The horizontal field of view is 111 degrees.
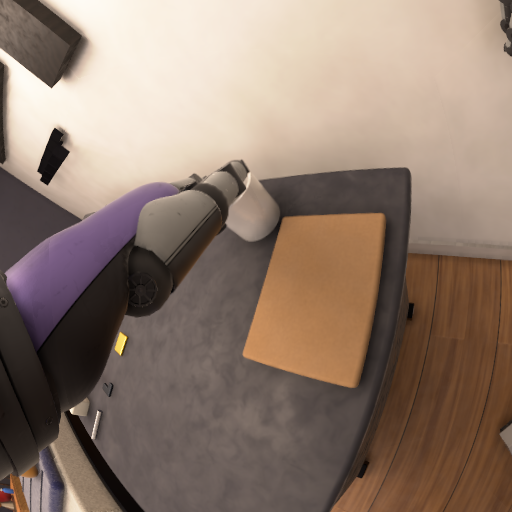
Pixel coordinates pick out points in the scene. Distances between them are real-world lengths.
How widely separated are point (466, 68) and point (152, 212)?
0.568 m

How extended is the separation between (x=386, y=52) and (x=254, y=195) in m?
0.379

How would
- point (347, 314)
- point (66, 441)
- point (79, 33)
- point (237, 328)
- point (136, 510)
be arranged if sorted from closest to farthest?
point (347, 314), point (237, 328), point (79, 33), point (136, 510), point (66, 441)

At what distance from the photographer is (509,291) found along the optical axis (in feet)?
2.150

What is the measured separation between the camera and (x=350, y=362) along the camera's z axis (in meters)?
0.256

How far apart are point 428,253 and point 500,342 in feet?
1.545

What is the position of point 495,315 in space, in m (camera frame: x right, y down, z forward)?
(0.877, 0.218, 0.663)

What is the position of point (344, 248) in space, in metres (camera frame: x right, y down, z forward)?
(0.113, -0.010, 0.322)

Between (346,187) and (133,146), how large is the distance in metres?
0.894

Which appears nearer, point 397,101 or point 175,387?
point 175,387

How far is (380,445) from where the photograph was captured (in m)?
0.705

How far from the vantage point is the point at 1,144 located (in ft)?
3.600

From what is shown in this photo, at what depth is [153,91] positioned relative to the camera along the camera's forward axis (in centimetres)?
61.3

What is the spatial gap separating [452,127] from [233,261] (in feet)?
1.830

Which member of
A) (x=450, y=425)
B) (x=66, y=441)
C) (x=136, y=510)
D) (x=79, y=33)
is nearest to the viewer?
(x=79, y=33)

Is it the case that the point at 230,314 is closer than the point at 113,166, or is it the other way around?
the point at 230,314

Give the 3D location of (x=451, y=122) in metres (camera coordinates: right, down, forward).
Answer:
(0.425, -0.291, 0.409)

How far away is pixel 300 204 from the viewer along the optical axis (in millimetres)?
421

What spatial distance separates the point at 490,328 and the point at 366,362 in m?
0.837

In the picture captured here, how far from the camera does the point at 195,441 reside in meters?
0.328

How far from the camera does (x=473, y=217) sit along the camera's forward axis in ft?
2.079

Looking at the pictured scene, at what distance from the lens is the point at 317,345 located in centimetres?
28.7

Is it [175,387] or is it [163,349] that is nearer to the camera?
[175,387]
